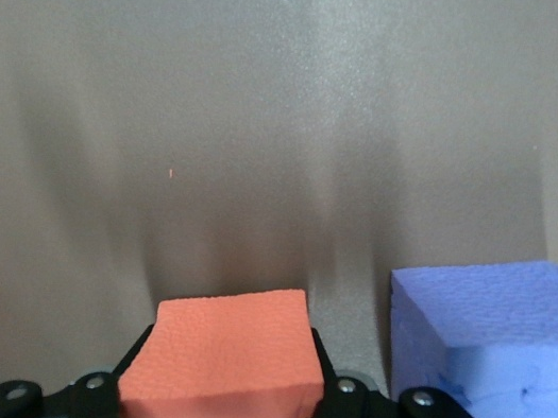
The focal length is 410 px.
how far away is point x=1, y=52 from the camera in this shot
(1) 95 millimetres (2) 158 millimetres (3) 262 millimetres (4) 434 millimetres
2
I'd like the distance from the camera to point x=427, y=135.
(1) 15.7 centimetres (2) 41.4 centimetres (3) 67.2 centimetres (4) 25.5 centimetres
1
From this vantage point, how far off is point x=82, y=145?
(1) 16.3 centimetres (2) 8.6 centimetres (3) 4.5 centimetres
1
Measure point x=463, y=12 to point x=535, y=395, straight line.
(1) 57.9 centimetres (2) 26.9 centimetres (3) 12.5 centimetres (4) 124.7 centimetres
3
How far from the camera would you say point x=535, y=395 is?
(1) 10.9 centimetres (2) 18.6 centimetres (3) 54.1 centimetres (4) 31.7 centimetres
1
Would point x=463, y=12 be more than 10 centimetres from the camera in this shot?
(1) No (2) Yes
2
